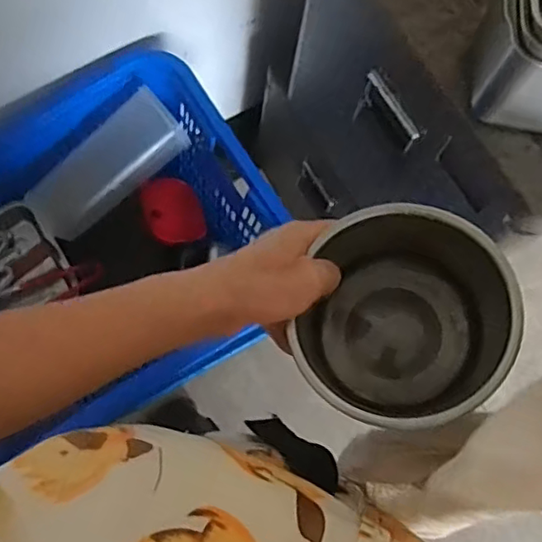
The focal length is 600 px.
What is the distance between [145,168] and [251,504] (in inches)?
29.10

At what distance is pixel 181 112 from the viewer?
0.951 m

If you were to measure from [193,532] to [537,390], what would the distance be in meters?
0.182

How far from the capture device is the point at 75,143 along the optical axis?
941mm

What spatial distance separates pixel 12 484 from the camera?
0.232 m

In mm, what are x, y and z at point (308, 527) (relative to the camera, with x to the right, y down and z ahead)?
(15, 118, 271)

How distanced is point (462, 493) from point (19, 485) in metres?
0.218

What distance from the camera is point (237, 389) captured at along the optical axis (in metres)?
1.280

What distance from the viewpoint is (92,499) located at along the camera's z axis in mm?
243

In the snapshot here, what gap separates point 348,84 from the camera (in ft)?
2.699

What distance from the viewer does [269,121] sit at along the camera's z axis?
1.189 metres

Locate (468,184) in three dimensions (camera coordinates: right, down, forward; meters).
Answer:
(0.211, -0.093, 0.685)

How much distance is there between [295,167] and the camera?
117.2 cm

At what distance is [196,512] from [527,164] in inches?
20.43

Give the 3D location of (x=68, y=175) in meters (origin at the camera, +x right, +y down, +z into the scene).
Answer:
(-0.334, -0.153, 0.952)

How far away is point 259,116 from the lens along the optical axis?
1.218 m

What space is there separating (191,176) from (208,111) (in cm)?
13.2
